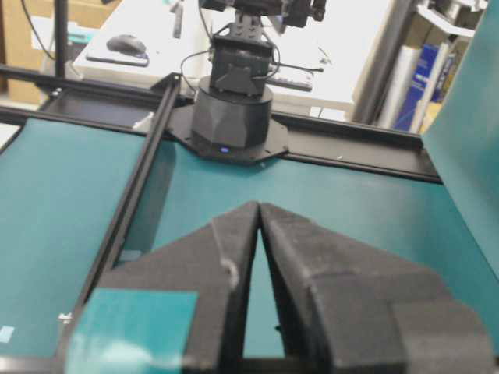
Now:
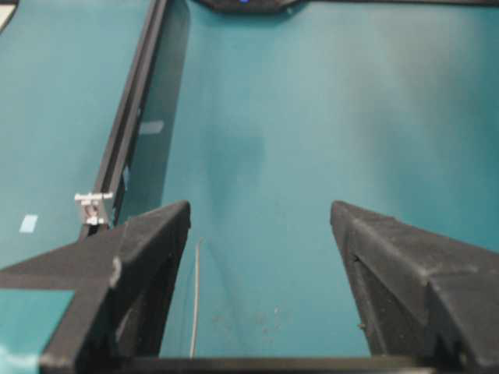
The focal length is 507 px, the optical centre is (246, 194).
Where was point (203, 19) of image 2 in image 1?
[187, 162]
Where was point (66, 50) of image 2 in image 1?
[62, 174]
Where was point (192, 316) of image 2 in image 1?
out of view
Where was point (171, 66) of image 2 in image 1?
[154, 201]
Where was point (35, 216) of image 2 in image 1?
[12, 328]
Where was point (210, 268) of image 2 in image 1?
out of view
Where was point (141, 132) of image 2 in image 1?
[120, 258]
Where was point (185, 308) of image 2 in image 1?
out of view
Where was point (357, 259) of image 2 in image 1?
on the gripper
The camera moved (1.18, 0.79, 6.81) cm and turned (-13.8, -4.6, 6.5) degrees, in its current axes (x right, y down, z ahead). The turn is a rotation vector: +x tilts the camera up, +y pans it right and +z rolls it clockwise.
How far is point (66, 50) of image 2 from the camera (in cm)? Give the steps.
Match in image 1: (62, 174)
Lens distortion: small
Corrected for the turn = (62, 174) rotated by (13.8, 4.6, -6.5) degrees = (93, 70)
Disparity in x = 93 - 66 = 27 px
Pixels from centre = 93 - 246 = -153 px
Depth = (focal length * move right - pixels from centre * move ahead) / disparity = (507 * 1.18 - (-153) * 6.81) / 27 = (598.26 - (-1041.93)) / 27 = 1640.19 / 27 = 60.7 cm
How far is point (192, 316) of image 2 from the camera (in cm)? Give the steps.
Match in image 1: out of view, so can't triangulate
Depth by eye ~ 36.1 cm
